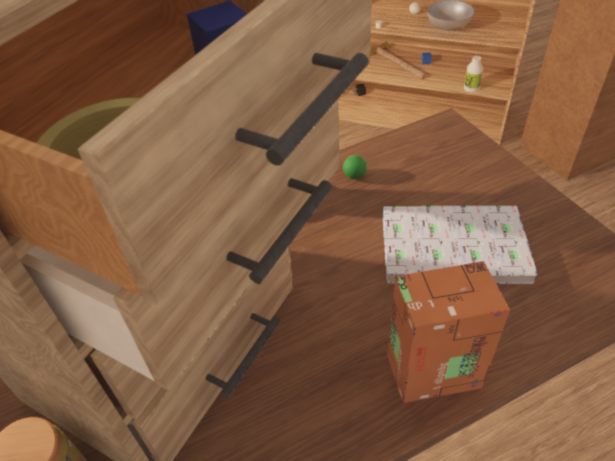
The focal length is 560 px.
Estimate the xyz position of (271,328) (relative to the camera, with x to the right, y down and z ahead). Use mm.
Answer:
(-43, 118, 667)

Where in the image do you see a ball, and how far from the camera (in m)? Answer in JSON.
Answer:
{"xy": [355, 167], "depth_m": 0.924}

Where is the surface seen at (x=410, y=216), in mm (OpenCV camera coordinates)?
(158, -21, 861)

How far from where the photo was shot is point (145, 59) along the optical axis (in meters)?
0.500

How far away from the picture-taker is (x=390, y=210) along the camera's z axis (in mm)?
871

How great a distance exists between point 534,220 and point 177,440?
1.987 feet

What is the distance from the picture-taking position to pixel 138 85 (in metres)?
0.469

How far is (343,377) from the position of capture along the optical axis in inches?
27.46

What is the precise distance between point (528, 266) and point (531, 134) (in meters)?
1.502

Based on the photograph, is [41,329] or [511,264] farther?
[511,264]

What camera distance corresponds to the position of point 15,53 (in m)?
0.417

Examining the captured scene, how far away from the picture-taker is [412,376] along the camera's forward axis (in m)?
0.628

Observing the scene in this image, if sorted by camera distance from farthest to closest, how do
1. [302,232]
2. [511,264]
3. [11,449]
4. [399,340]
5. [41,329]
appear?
[302,232] > [511,264] > [399,340] > [11,449] > [41,329]

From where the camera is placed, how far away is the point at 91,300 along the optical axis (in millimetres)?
365

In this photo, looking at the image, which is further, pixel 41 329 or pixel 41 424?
pixel 41 424

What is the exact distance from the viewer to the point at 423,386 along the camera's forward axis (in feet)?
2.129

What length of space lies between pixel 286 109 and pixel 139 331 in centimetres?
17.3

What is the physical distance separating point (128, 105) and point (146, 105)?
117mm

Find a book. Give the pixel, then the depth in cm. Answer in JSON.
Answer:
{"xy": [457, 240], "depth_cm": 82.2}
